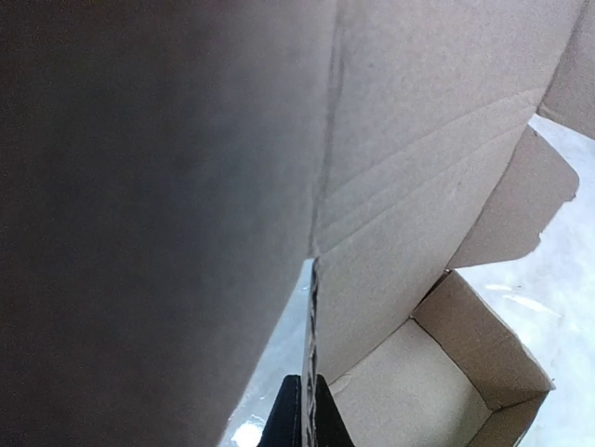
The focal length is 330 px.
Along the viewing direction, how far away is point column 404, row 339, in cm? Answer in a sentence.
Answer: It's roughly 20.7 cm from the lens.
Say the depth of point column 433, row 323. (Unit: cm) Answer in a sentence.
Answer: That's 20.2 cm.
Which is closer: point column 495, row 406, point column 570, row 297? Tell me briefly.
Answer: Point column 495, row 406.
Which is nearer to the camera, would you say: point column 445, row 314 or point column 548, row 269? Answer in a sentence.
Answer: Point column 445, row 314 is closer.
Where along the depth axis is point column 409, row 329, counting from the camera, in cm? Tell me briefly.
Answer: 21.2 cm or so.
